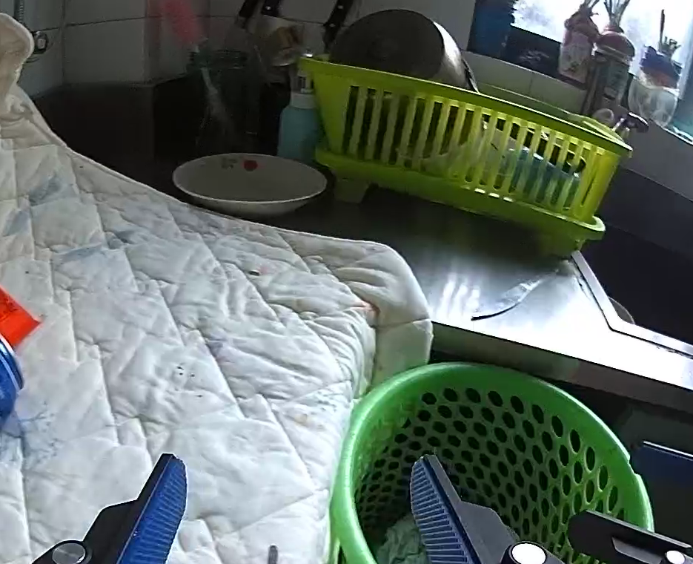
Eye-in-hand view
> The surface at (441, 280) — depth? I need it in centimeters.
45.8 cm
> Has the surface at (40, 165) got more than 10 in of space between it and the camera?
yes
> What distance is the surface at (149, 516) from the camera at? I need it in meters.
0.083 m
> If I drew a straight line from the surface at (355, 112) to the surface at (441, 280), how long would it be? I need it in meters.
0.223 m
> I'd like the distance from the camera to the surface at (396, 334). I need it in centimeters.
37.7 cm
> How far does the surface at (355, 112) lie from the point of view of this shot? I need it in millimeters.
518 mm
